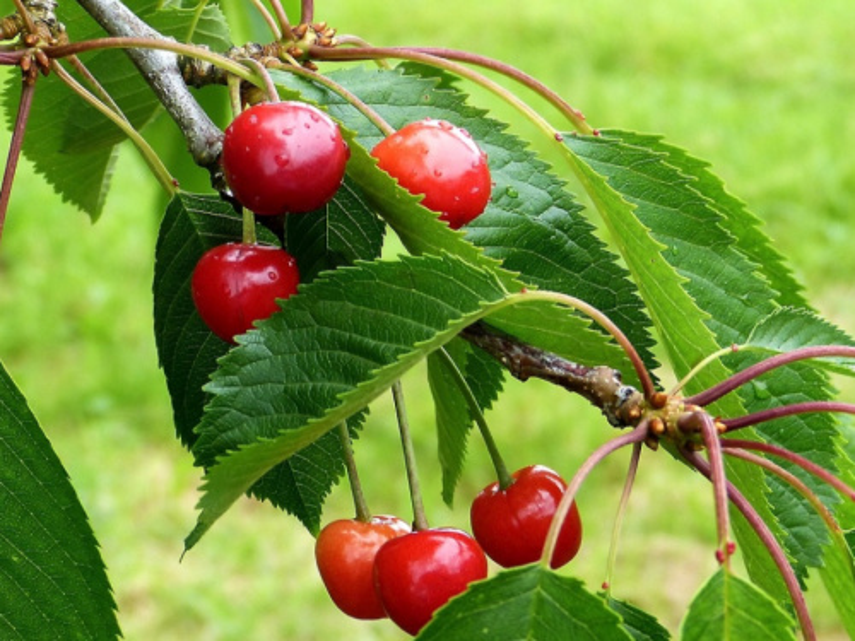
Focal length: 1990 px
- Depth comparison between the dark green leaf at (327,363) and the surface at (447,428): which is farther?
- The surface at (447,428)
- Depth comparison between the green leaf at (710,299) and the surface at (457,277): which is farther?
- The green leaf at (710,299)
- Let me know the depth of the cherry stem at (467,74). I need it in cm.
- 35.7 cm
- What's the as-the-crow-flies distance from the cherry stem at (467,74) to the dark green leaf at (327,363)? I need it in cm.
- 7.1 cm
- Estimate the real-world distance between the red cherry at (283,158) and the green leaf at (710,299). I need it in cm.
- 9.6 cm
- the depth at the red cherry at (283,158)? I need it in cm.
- 31.9 cm
